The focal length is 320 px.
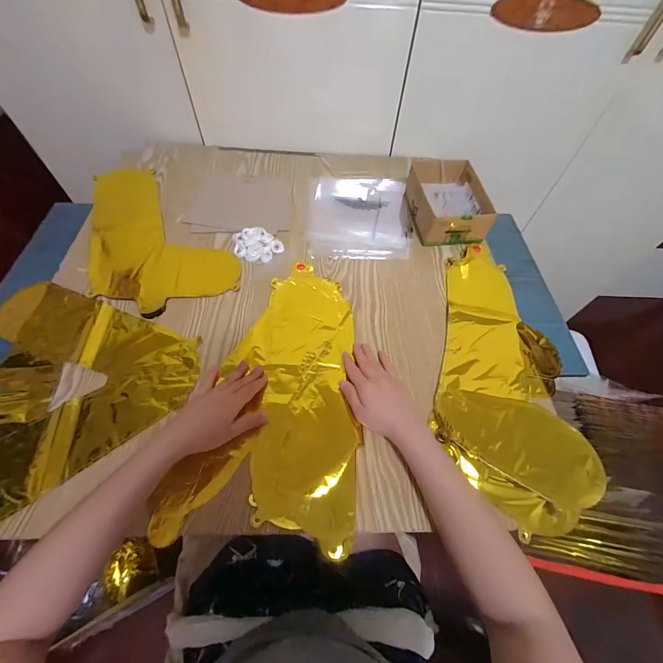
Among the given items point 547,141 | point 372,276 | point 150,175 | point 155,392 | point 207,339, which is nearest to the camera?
point 155,392

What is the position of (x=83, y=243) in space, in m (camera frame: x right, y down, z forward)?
(-0.453, -0.161, 0.579)

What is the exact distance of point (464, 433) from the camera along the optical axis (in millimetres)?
433

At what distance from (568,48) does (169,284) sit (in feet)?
3.183

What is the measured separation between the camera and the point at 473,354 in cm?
49.1

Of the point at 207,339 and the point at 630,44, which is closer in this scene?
the point at 207,339

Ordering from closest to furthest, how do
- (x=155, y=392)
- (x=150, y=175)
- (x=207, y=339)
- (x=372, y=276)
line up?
1. (x=155, y=392)
2. (x=207, y=339)
3. (x=372, y=276)
4. (x=150, y=175)

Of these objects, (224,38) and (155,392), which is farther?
(224,38)

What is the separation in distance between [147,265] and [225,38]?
18.26 inches

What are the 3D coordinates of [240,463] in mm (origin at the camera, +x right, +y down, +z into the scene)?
(-116, 168, 404)

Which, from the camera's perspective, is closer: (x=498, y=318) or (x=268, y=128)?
(x=498, y=318)

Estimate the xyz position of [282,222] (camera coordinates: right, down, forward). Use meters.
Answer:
(-0.101, -0.222, 0.647)

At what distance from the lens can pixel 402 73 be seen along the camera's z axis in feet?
2.193

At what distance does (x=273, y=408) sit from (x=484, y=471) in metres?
0.289

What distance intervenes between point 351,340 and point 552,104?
794 millimetres

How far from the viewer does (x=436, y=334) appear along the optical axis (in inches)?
20.39

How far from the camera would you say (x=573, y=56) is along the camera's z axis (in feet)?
2.275

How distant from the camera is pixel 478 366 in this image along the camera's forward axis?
481 mm

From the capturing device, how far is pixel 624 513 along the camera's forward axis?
1.694ft

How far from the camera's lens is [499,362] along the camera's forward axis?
0.488 meters

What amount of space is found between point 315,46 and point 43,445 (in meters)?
0.811

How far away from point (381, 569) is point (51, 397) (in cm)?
54.3

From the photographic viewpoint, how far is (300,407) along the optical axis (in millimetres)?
443
